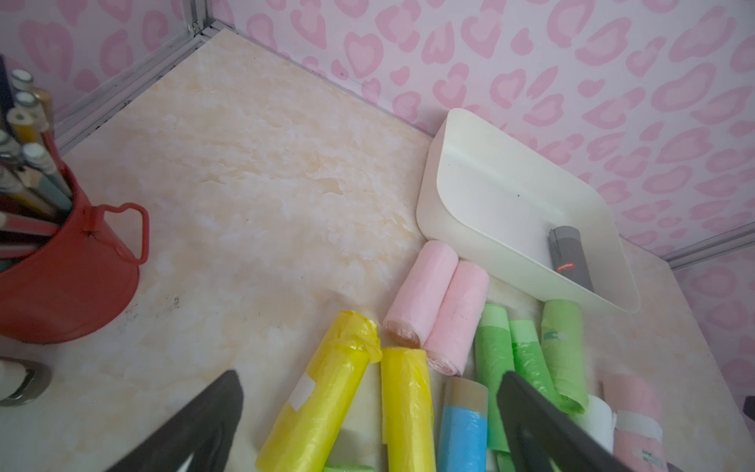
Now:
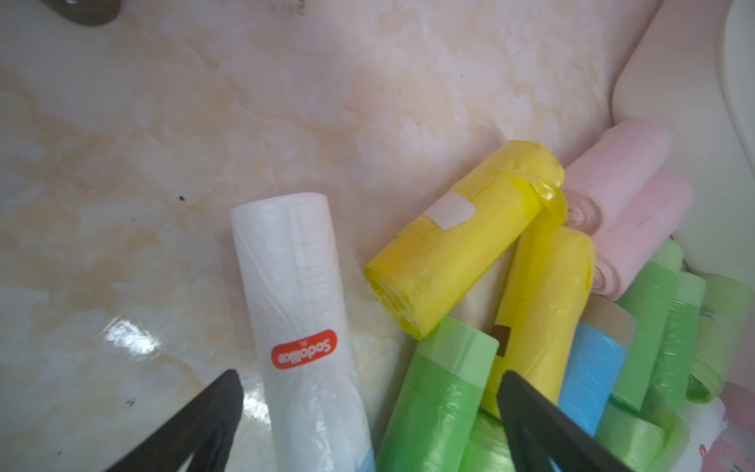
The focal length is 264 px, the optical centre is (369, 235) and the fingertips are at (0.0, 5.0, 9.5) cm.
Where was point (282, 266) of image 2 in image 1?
out of view
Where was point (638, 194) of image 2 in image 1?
[446, 292]
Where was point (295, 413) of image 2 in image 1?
out of view
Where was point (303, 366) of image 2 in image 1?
out of view
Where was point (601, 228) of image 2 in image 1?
[420, 338]
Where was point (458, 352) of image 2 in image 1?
out of view
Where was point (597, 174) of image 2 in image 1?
[406, 300]
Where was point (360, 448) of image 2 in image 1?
out of view
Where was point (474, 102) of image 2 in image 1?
[317, 287]
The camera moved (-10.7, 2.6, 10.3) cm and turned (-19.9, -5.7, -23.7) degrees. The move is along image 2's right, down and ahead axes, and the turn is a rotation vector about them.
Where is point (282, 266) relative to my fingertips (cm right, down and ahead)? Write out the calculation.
In image 1: out of view, so can't triangulate
Estimated depth: about 10.8 cm
Right of the camera = (x - centre x) * depth / focal length = (282 - 369) * 10.8 / 264 = -3.6 cm
Down from the camera = (y - centre y) * depth / focal length = (266 - 235) * 10.8 / 264 = 1.3 cm
From the fingertips = (right, down, depth) - fingertips = (-3.6, 1.3, 10.8) - (0.0, 5.0, 9.5) = (-3.6, -3.7, 1.3) cm
Between the fingers? no
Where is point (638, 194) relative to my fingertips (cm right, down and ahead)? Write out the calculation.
In image 1: (446, 292)
Lens distortion: small
Without the rotation = (446, 292) rotated by (19.9, 5.7, 23.7) degrees = (461, 234)
Shift in x = 461 - 638 = -177 px
Pixels from centre = 461 - 369 = 92 px
Depth = (focal length * move right - pixels from centre * move ahead) / shift = (264 * (-10.7) - 92 * 10.3) / (-177) = (-2824.8 - 947.6) / (-177) = -3772.4 / (-177) = 21.3 cm
Right of the camera: about 21.8 cm
Down from the camera: about -3.1 cm
From the fingertips = (right, down, depth) - fingertips = (21.8, -3.1, 21.3) - (0.0, 5.0, 9.5) = (21.8, -8.1, 11.8) cm
Between the fingers? no
